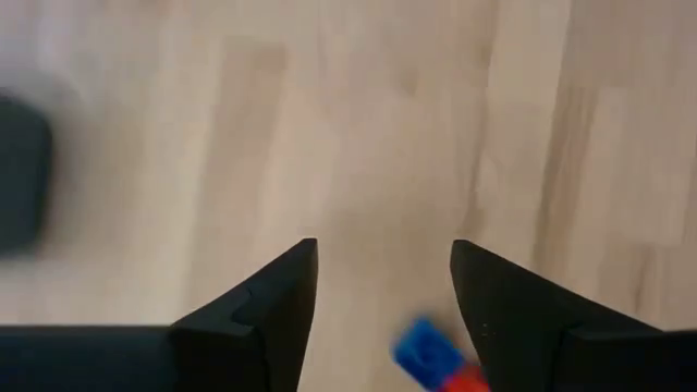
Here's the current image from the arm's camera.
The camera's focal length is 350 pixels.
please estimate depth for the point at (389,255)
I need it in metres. Around 0.255 metres.
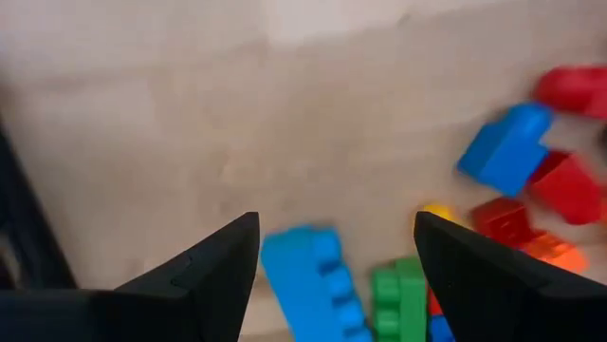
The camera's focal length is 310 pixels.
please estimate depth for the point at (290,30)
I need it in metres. Around 0.210 metres.
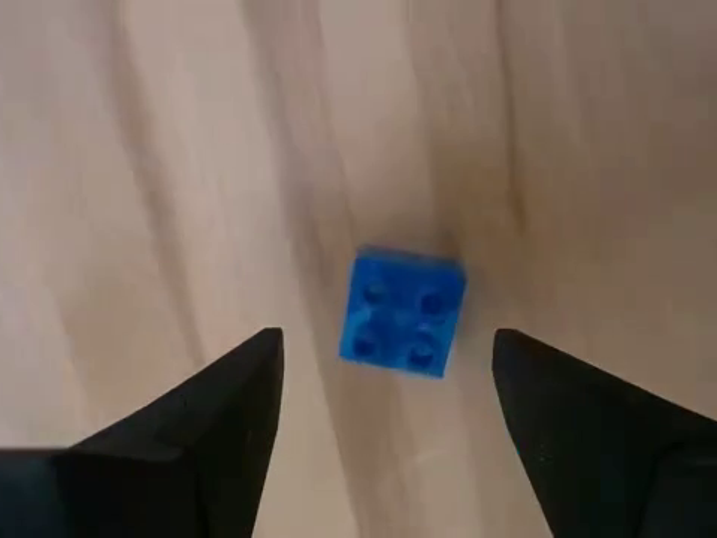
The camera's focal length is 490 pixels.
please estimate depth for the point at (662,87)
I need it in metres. Around 0.144 metres.
